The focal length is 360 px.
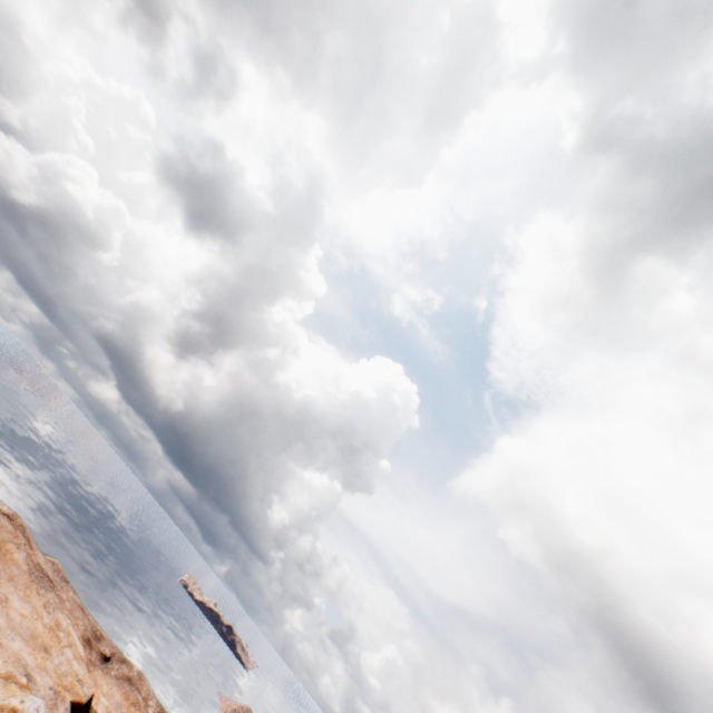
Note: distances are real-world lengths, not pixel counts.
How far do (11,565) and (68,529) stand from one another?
7047 cm

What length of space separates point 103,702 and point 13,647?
15.8m

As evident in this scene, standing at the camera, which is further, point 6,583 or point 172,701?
point 172,701

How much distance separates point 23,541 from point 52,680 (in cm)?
1088

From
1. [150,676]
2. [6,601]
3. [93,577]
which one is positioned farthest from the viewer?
[93,577]

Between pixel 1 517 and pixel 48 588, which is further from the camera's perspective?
pixel 48 588

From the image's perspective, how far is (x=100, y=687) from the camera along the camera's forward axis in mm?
31859

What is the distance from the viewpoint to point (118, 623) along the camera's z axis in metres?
68.1

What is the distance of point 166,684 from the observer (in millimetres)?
67750

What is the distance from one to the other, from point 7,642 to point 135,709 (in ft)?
70.5

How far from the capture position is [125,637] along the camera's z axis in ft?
217

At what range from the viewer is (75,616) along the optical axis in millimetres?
32031

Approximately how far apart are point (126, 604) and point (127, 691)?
186 ft

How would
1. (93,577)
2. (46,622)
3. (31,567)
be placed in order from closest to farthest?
(46,622), (31,567), (93,577)

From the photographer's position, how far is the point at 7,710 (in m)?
17.0

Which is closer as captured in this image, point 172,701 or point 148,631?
point 172,701

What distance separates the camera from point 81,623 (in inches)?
1291

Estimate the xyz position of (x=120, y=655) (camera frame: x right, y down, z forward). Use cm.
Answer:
(-2464, 3128, 3728)

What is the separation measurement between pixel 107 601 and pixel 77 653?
57.1 metres

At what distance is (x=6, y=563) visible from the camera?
25.4 meters

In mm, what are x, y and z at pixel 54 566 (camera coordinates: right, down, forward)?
(-28502, 19789, 33594)

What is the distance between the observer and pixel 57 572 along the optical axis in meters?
33.7

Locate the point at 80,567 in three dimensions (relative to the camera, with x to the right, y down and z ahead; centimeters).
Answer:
(-5472, 4190, 7075)
